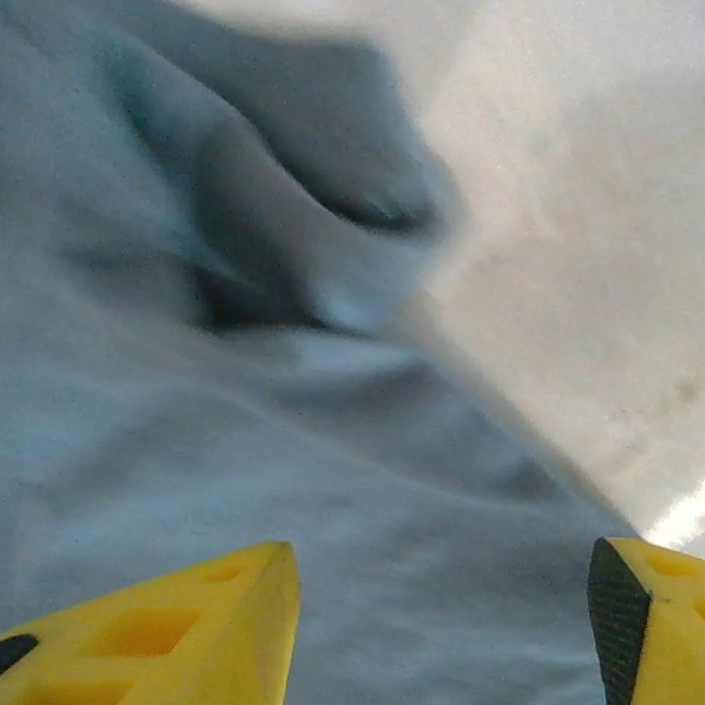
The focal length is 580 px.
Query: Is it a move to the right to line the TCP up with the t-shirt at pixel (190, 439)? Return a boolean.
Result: false
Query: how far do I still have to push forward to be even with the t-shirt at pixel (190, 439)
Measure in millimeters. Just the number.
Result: 62
